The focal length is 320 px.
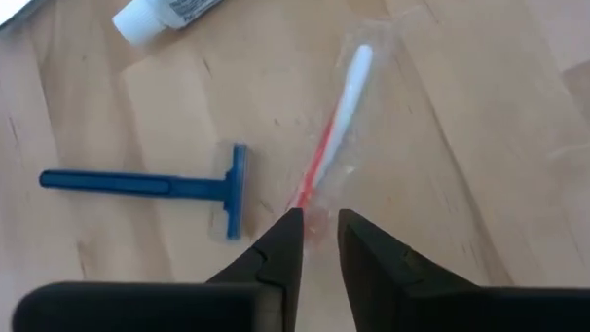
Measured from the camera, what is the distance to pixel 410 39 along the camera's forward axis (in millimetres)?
133

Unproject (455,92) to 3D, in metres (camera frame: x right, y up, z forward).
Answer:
(0.064, 0.030, 0.127)

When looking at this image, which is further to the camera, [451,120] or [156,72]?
[156,72]

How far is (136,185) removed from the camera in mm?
148

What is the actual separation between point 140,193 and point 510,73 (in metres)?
0.167

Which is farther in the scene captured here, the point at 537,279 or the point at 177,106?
the point at 177,106

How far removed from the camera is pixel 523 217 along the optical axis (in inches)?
4.60

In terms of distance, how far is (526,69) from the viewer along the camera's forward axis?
121mm

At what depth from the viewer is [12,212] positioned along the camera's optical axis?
0.573 feet

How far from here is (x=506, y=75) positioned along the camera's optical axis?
12.3 cm

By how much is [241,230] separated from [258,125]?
0.158ft

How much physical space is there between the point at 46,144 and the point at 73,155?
0.020 meters

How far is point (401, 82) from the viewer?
0.132 meters

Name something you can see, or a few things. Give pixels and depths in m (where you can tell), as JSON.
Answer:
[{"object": "clear wrapper", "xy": [339, 116]}, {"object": "white tube", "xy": [171, 9], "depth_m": 0.143}, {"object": "blue-handled razor", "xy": [152, 186], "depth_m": 0.145}]

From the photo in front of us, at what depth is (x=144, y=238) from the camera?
15.3 cm

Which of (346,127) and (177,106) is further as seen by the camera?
(177,106)

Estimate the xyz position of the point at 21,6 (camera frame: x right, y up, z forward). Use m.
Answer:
(-0.152, 0.089, 0.176)

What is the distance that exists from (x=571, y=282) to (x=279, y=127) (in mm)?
125
